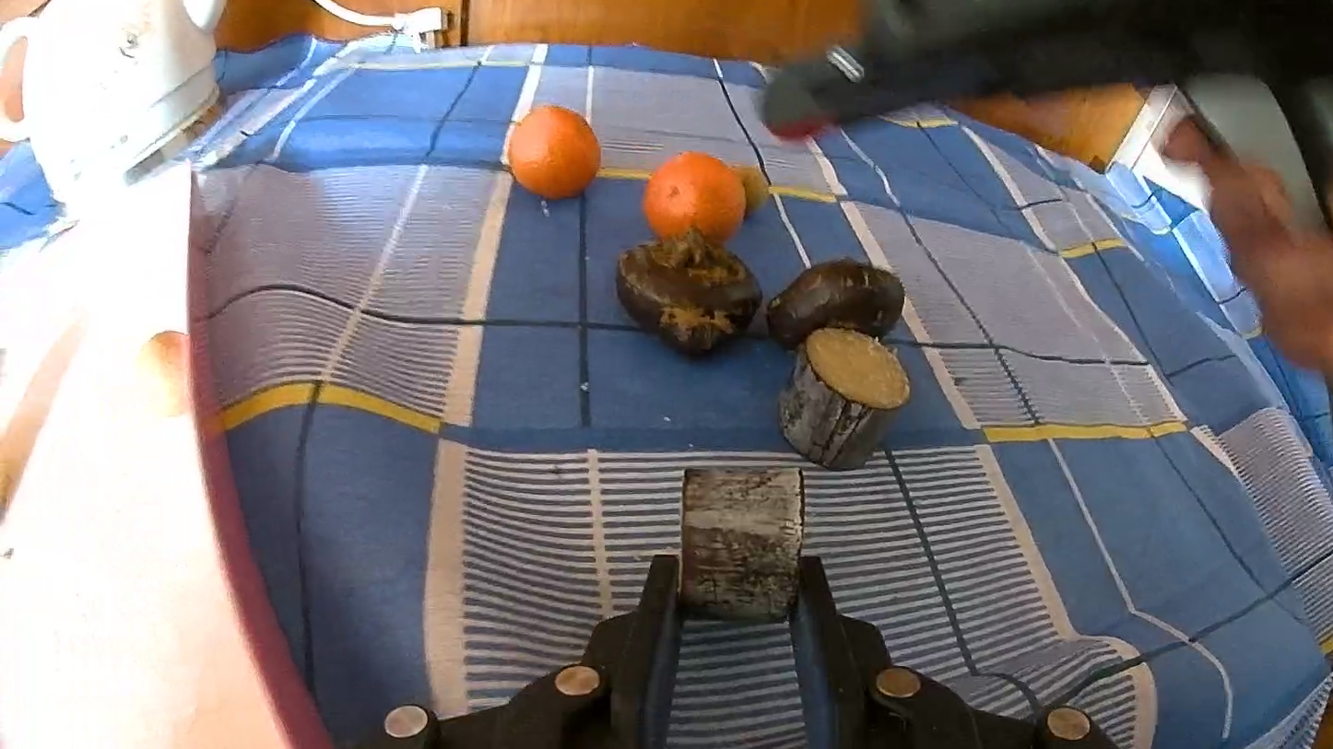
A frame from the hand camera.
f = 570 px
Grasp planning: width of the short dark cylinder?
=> about 23 mm
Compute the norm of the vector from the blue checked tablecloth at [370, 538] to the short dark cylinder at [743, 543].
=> about 80 mm
